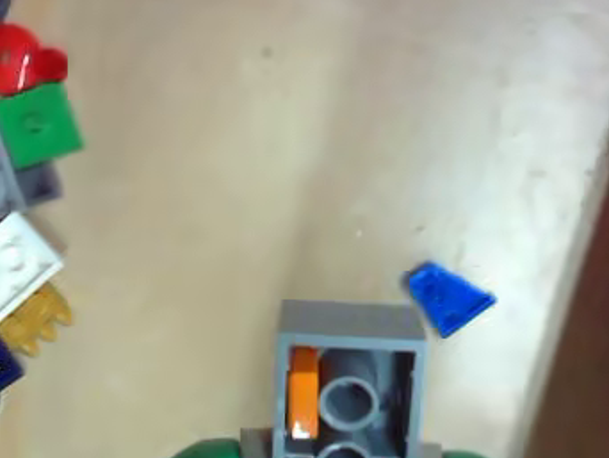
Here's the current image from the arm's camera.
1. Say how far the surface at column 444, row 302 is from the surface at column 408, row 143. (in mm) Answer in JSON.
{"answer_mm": 55}
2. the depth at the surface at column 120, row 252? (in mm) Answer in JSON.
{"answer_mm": 221}
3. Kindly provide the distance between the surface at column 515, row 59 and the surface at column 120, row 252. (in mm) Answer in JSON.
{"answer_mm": 150}
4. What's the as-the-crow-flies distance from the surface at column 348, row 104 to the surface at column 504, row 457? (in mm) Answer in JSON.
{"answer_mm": 136}
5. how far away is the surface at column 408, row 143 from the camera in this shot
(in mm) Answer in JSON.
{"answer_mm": 217}
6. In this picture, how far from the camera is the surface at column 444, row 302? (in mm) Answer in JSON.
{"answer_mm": 210}
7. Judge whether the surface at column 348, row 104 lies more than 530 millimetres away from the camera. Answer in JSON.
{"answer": false}
